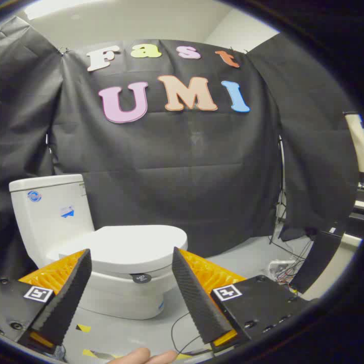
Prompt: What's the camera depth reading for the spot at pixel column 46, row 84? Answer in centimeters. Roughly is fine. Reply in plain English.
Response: Its depth is about 60cm.

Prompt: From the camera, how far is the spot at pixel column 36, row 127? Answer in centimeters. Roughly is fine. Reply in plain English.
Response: That's 60cm.

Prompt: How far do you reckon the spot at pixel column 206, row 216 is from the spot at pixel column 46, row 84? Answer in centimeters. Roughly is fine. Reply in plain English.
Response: About 140cm apart.

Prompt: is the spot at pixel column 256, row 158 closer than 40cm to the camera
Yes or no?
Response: No.

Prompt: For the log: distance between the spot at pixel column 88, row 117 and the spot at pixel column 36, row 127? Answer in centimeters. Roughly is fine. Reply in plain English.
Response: It comes to 32cm.

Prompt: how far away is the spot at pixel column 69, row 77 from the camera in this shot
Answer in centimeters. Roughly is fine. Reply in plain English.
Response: The depth is 73cm.

